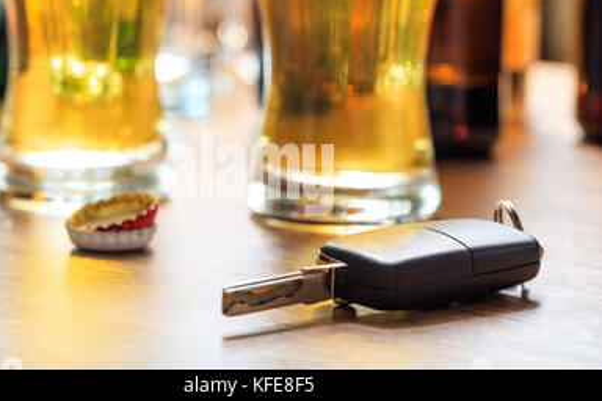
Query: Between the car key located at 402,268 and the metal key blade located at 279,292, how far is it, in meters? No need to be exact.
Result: 0.04 m
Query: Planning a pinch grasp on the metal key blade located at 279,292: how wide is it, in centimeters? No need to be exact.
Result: 1 cm
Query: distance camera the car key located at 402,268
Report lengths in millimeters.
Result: 519 mm
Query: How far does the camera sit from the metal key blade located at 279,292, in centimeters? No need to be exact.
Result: 53 cm
